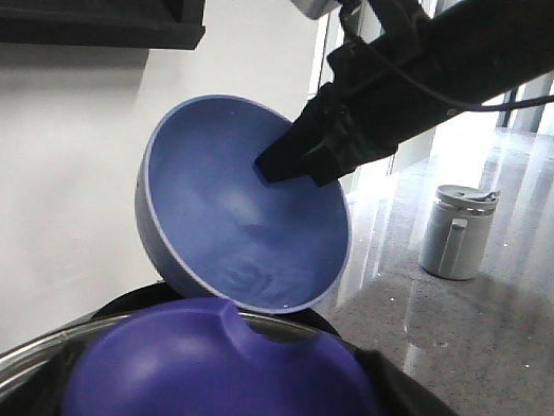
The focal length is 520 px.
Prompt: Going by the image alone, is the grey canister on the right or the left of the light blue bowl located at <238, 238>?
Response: right

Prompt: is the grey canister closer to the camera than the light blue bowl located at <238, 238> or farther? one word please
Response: farther

